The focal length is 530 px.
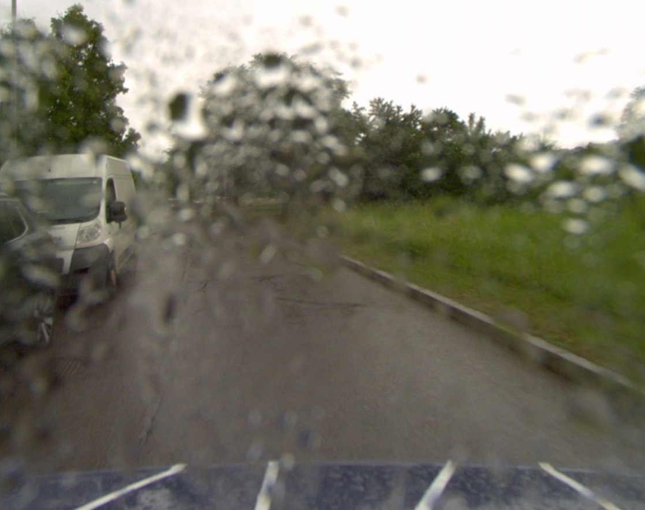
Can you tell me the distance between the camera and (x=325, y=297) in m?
9.02

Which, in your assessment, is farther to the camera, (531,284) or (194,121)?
(194,121)

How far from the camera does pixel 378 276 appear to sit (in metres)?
9.92

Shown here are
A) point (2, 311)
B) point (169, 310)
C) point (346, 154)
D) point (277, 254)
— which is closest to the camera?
point (2, 311)

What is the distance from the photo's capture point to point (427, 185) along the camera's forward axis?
89.0 feet

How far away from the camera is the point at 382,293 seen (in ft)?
29.2

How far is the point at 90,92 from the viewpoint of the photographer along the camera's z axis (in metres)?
13.5

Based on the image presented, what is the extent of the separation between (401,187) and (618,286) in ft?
70.0

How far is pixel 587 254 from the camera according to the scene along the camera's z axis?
9.06 meters

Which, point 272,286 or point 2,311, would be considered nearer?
point 2,311

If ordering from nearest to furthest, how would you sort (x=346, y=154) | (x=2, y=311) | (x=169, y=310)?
(x=2, y=311)
(x=169, y=310)
(x=346, y=154)

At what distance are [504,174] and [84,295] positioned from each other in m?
24.8

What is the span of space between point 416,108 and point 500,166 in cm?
1720

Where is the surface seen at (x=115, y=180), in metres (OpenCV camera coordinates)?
(-3.90, -1.37, 9.44)

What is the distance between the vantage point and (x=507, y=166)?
26.6 m

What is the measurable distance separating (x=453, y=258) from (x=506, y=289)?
2.35 m

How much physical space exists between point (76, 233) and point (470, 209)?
20444mm

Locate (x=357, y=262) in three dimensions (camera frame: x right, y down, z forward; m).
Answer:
(0.72, 0.13, 11.87)

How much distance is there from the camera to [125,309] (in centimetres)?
809

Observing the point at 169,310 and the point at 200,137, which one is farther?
the point at 200,137

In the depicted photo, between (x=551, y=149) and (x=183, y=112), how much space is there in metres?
25.2

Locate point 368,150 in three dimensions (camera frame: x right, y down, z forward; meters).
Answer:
(2.33, -5.58, 27.83)

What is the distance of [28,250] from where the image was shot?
5.31 meters
